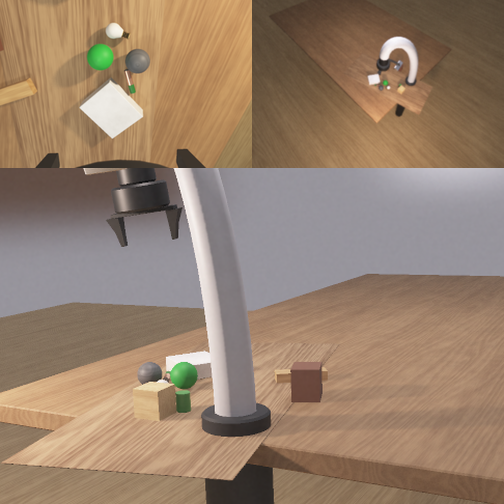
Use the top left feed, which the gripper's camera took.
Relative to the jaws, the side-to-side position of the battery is 0.024 metres right.
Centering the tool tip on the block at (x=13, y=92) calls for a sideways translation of 0.188 metres left.
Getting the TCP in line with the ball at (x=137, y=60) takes 0.033 metres right and 0.024 metres up.
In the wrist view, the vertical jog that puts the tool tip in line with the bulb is 0.066 metres up.
